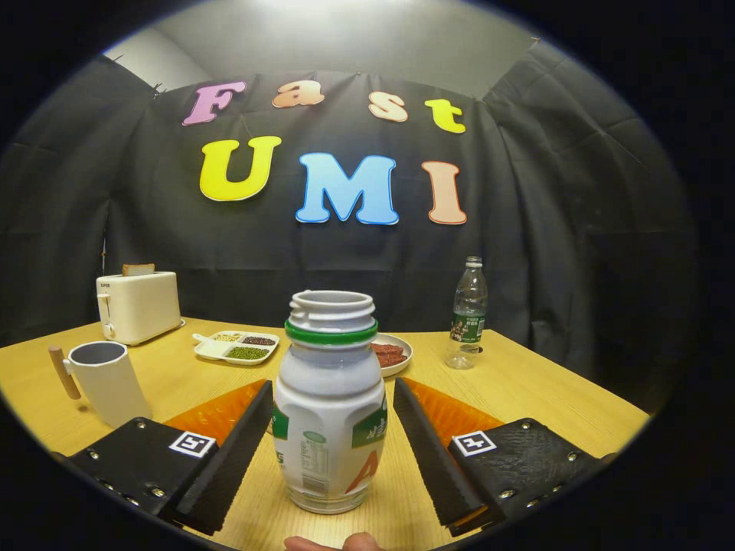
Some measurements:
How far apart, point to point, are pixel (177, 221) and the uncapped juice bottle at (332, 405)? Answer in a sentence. Going straight from pixel (177, 221) to the uncapped juice bottle at (332, 405) covers 91.7 cm.
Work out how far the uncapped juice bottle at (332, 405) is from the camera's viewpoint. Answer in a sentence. Relative to the camera, the uncapped juice bottle at (332, 405) sits at a depth of 8.0 cm.
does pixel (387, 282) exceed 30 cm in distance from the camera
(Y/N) Y
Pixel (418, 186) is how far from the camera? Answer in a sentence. In camera coordinates, pixel (418, 186) has a depth of 81.8 cm.
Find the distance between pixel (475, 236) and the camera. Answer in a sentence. The camera sees pixel (475, 236) at a depth of 86.1 cm.
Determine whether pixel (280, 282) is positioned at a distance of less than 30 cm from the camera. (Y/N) N
